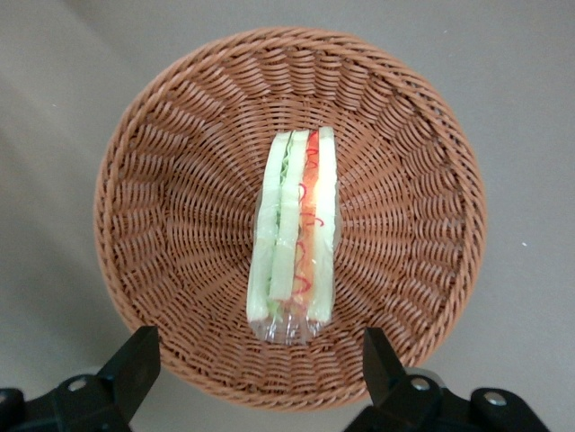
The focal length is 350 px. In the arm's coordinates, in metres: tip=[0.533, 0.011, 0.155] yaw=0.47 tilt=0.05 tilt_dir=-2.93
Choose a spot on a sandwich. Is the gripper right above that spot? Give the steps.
Sandwich: at (296, 238)
Going straight down, the gripper lands at: (270, 307)
Error right in the image ≈ 0.014 m
Error up in the image ≈ 0.034 m
Image right, in the arm's axes = (cos(yaw), sin(yaw)) = (cos(0.47), sin(0.47)) = (0.892, 0.453)
Image up, in the arm's axes = (-sin(yaw), cos(yaw)) = (-0.453, 0.892)
Move = error right × image right + error up × image up = 0.014 × (0.892, 0.453) + 0.034 × (-0.453, 0.892) = (-0.003, 0.037) m
Goal = tip + move = (0.533, 0.011) + (-0.003, 0.037) = (0.530, 0.048) m
Distance to move = √((-0.003)² + 0.037²) = 0.037 m
Lined up (within 0.02 m)? 0.037 ≥ 0.02, so no
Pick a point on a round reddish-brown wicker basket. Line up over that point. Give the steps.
Round reddish-brown wicker basket: at (180, 180)
Going straight down, the gripper lands at: (270, 307)
Error right in the image ≈ -0.088 m
Error up in the image ≈ 0.066 m
Image right, in the arm's axes = (cos(yaw), sin(yaw)) = (cos(0.47), sin(0.47)) = (0.892, 0.453)
Image up, in the arm's axes = (-sin(yaw), cos(yaw)) = (-0.453, 0.892)
Move = error right × image right + error up × image up = -0.088 × (0.892, 0.453) + 0.066 × (-0.453, 0.892) = (-0.108, 0.019) m
Goal = tip + move = (0.533, 0.011) + (-0.108, 0.019) = (0.425, 0.030) m
Distance to move = √((-0.108)² + 0.019²) = 0.110 m
Lined up already (within 0.02 m)? 0.110 ≥ 0.02, so no
